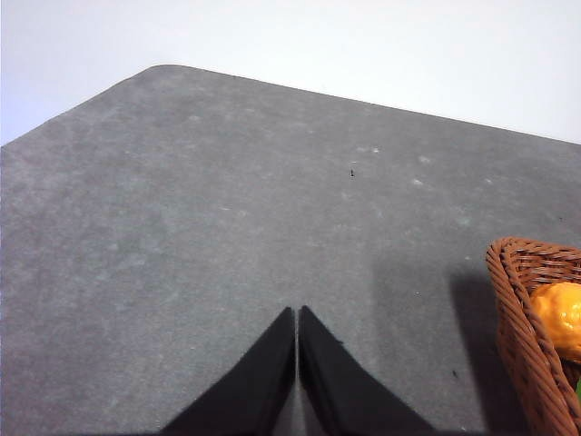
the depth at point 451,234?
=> 0.408 m
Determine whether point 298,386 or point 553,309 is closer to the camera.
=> point 298,386
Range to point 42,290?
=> 0.269 m
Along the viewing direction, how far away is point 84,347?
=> 0.240 m
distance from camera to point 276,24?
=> 0.681 m
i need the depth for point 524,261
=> 0.289 m
